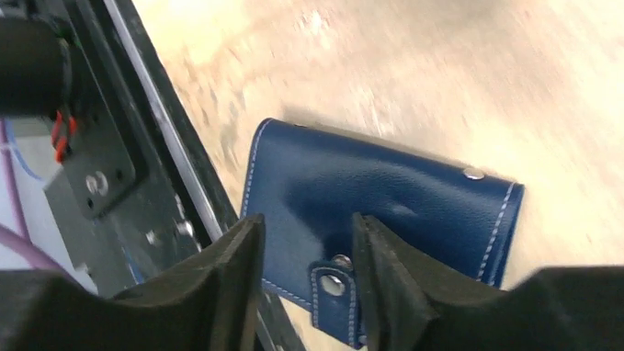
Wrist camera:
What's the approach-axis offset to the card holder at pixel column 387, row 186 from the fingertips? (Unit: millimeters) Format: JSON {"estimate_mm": 10}
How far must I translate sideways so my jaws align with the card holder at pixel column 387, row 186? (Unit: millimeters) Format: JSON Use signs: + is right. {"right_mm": 29}
